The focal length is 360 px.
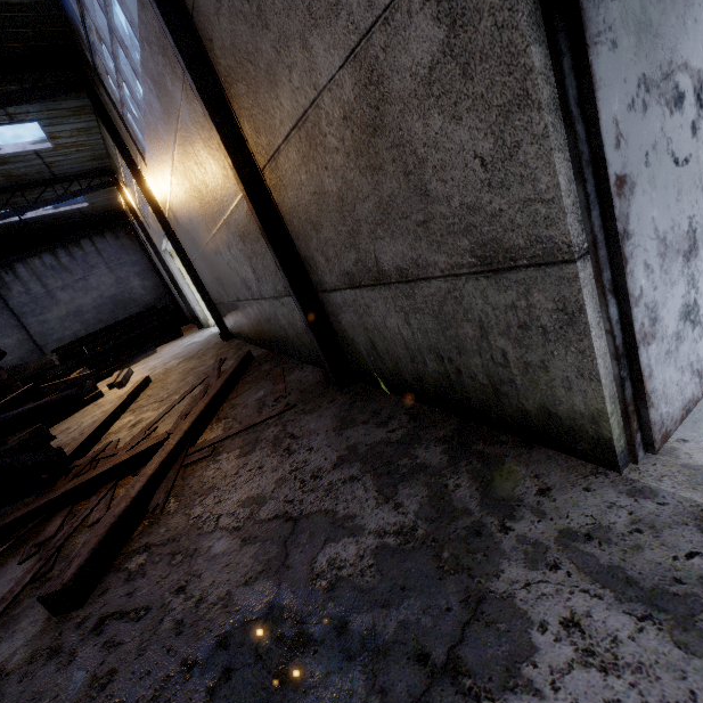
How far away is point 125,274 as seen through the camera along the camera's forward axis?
23375mm

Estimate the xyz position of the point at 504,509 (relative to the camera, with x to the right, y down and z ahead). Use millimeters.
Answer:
(844, 876, 2010)

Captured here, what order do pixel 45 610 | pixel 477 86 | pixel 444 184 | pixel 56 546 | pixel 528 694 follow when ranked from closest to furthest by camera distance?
pixel 528 694 → pixel 477 86 → pixel 444 184 → pixel 45 610 → pixel 56 546

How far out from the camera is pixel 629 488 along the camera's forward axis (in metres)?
1.83

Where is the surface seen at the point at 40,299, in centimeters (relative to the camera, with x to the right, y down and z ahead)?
(-1827, -308, 2152)

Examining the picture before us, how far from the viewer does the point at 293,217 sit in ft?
11.8

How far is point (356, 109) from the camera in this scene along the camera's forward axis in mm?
2174

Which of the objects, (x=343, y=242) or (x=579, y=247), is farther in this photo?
(x=343, y=242)

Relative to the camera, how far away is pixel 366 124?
7.11 ft

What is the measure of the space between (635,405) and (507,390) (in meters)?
0.65

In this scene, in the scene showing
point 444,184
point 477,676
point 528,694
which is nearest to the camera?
point 528,694

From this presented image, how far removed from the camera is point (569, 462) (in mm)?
2122

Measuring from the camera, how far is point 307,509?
106 inches

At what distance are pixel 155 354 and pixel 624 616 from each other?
17779 mm

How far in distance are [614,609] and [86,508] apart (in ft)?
15.9

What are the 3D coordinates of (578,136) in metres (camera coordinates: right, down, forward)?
(0.89, -0.85, 1.44)

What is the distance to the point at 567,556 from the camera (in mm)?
1657

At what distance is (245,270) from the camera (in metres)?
6.13

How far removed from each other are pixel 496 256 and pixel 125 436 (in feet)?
22.2

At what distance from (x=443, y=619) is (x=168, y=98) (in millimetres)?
6362

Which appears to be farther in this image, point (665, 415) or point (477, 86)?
point (665, 415)

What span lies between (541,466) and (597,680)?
106cm

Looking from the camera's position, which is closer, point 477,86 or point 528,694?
point 528,694
